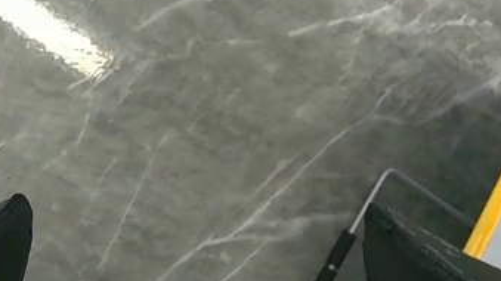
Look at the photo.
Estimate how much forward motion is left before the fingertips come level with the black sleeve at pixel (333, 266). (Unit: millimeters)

around 115 mm

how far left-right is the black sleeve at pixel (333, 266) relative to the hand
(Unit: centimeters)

8.6 cm to the right

